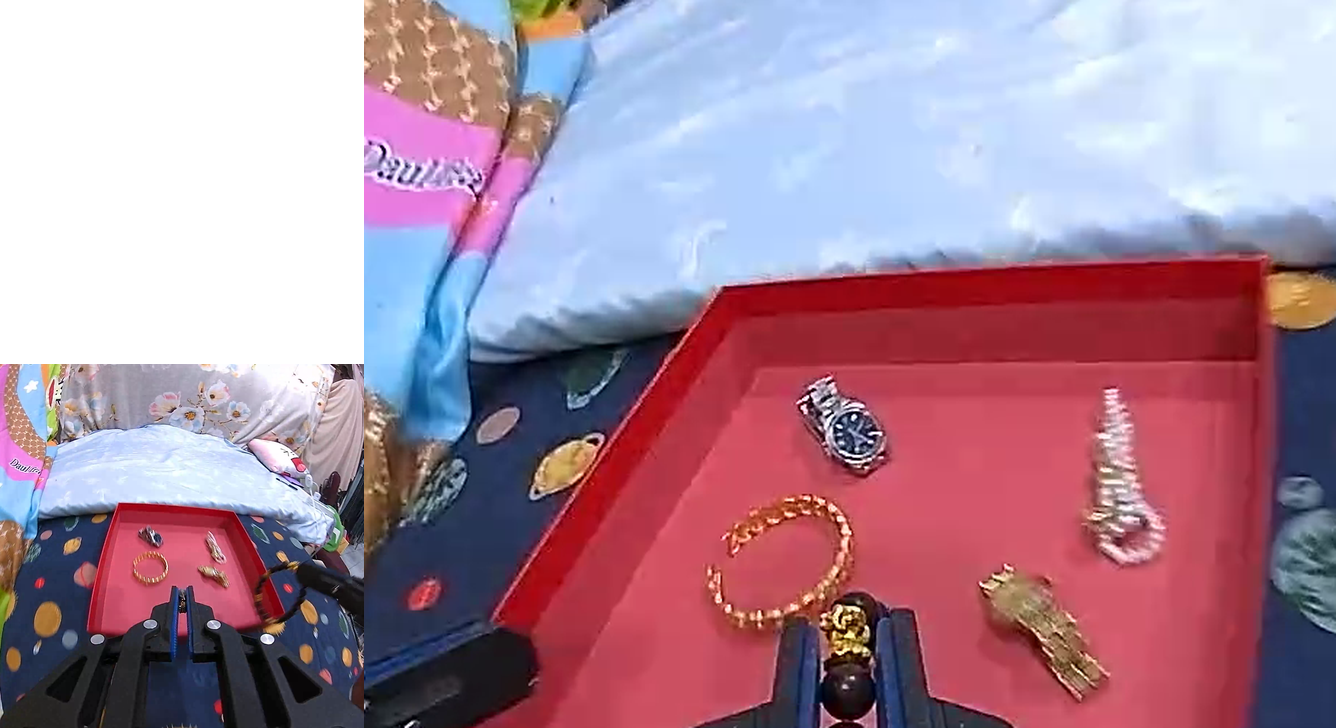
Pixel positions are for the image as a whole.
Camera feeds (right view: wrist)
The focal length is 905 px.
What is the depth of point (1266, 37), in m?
0.464
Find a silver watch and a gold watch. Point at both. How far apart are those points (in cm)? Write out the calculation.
Silver watch: pixel (845, 423), depth: about 35.8 cm
Gold watch: pixel (1043, 612), depth: about 26.4 cm
Gap across the image: about 8.3 cm
Depth gap = 35.8 - 26.4 = 9.4 cm
Total distance = sqrt(gap across the image^2 + depth gap^2) = sqrt(8.3^2 + 9.4^2) = 12.5 cm
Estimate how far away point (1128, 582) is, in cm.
27.9
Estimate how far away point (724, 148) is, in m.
0.551
